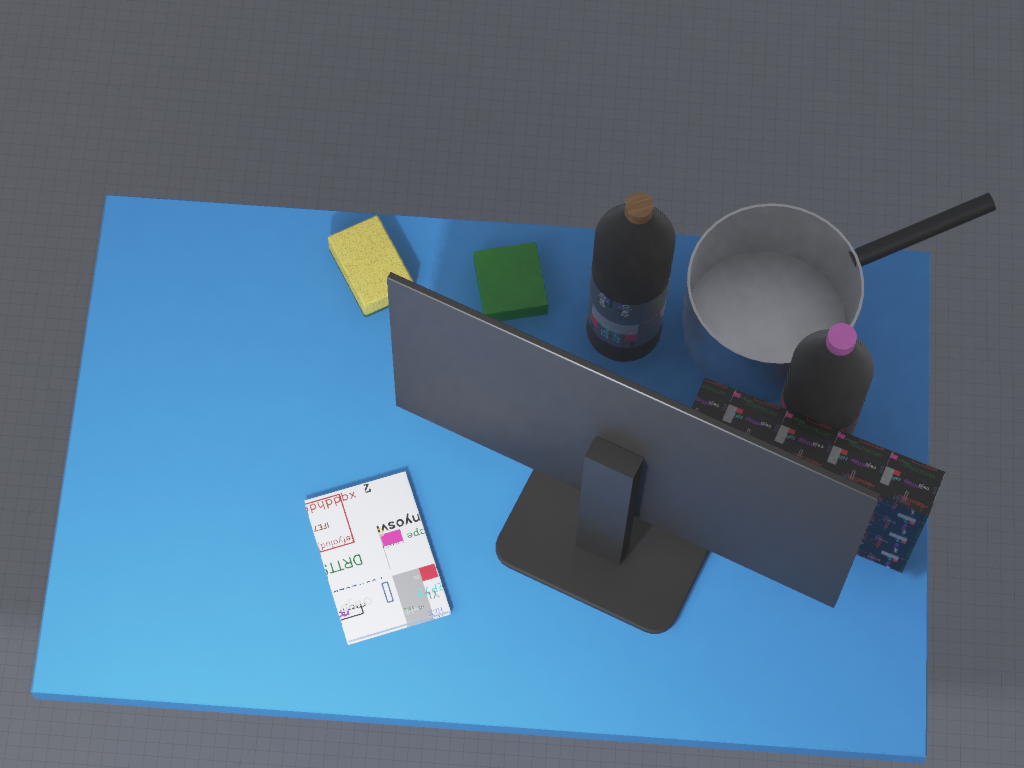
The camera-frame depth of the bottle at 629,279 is 2.77 meters.
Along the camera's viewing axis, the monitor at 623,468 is 2.62 meters out.
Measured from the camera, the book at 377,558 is 2.86 meters away.
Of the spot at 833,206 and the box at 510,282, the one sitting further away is the spot at 833,206.
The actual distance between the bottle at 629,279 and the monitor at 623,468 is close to 0.25 meters.
